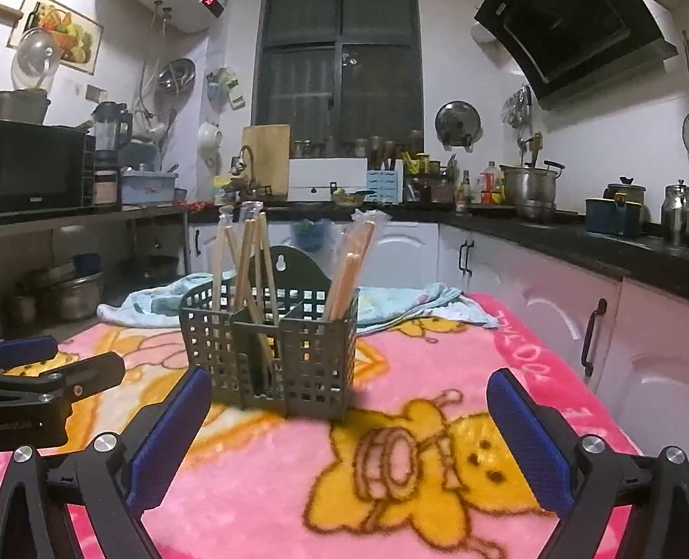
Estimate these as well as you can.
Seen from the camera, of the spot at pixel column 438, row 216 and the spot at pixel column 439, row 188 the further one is the spot at pixel column 439, row 188.
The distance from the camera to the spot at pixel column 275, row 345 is 32 centimetres.
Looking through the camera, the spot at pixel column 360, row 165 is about 204 centimetres away.
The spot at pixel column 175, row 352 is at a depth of 45 centimetres.
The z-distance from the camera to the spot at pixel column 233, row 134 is 203 centimetres.
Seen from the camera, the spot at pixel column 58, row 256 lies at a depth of 107 centimetres.
